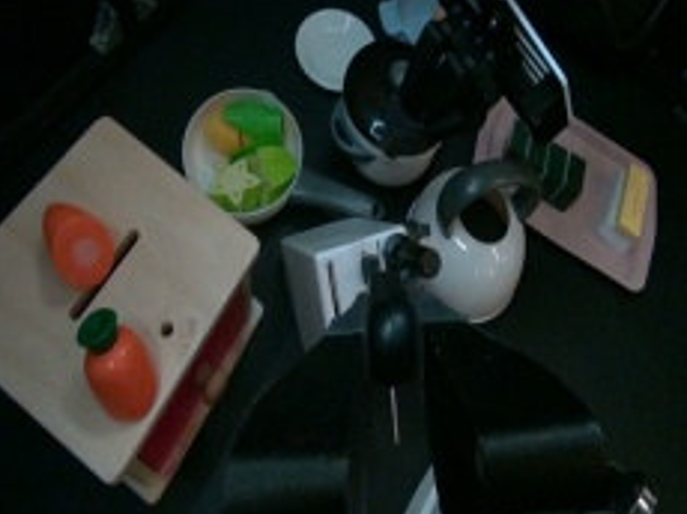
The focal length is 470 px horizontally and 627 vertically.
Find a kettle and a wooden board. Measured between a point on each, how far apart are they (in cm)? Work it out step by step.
Kettle: pixel (485, 264), depth ≈ 36.9 cm
Wooden board: pixel (189, 258), depth ≈ 30.8 cm
Difference across the image ≈ 20.9 cm
Depth difference = 36.9 - 30.8 = 6.1 cm
Distance = √(difference across the image² + depth difference²) = √(20.9² + 6.1²) = 21.8 cm
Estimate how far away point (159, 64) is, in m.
0.473
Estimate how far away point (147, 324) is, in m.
0.288
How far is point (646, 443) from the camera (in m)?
0.420
